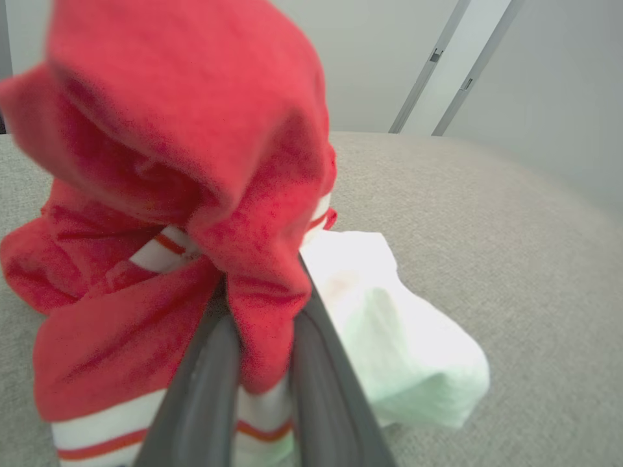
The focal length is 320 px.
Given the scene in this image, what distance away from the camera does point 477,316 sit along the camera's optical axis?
8.10 inches

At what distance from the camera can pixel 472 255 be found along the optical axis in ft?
0.86

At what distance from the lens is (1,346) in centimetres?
10.2

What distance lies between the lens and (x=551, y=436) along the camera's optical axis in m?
0.15

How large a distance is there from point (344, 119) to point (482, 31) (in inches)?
19.21

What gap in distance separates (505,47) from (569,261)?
90.0cm

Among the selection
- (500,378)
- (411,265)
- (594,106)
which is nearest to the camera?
(500,378)

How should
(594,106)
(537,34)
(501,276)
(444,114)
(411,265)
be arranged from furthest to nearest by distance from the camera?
1. (444,114)
2. (537,34)
3. (594,106)
4. (501,276)
5. (411,265)

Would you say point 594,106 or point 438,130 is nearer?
point 594,106

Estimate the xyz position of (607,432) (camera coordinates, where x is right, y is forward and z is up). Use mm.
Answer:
(147, 167, -99)

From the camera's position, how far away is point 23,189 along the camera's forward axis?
6.61 inches

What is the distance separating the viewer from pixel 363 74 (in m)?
0.85

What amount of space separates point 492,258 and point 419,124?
1004 millimetres

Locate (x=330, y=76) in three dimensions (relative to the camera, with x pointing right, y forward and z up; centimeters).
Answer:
(4.4, 76.7, 37.7)

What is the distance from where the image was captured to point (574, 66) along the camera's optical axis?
2.604 feet

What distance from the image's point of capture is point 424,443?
13.0 centimetres

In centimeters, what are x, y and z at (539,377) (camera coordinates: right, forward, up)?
(12.2, 18.3, -7.7)

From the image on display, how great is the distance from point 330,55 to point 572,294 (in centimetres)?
66.8

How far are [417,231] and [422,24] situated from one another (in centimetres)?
84.6

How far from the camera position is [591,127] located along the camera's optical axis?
75.3 cm

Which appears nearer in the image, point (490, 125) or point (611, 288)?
point (611, 288)

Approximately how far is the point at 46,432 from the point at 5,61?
0.49 metres
